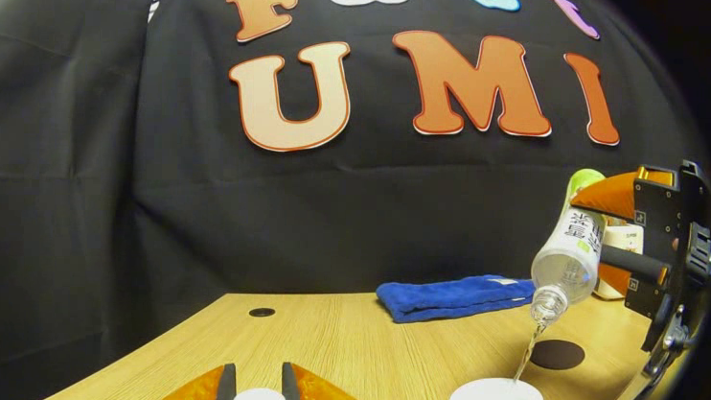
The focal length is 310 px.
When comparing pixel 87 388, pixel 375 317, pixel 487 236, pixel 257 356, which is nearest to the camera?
pixel 87 388

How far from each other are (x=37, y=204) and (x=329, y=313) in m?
0.639

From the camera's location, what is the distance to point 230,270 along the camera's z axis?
27.81 inches

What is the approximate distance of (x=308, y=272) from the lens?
0.700 metres

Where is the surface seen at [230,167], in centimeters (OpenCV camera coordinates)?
(-30.6, -9.8, 71.6)

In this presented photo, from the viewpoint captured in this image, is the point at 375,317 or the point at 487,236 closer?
the point at 375,317

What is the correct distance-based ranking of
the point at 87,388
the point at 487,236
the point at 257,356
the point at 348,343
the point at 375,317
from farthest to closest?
the point at 487,236 > the point at 375,317 > the point at 348,343 > the point at 257,356 > the point at 87,388

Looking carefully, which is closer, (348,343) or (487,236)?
(348,343)

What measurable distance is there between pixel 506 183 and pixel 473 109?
202 millimetres

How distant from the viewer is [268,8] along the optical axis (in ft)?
2.451

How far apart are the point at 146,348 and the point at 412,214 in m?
0.604

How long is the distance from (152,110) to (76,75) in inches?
11.29

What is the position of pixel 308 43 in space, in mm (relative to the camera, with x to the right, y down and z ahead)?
(-89, -481, 728)

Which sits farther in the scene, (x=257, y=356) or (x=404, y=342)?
(x=404, y=342)

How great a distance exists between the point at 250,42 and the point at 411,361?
92.7 centimetres

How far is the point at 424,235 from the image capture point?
2.261ft

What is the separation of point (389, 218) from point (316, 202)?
0.171 metres

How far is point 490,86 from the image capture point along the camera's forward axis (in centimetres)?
66.8

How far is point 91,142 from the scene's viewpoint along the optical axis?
1.643 feet

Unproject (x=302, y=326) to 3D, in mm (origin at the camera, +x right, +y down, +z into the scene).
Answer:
(-86, 259, 506)

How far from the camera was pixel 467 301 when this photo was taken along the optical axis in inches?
21.65

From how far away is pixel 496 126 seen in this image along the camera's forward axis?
0.671m

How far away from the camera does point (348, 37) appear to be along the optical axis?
28.26 inches
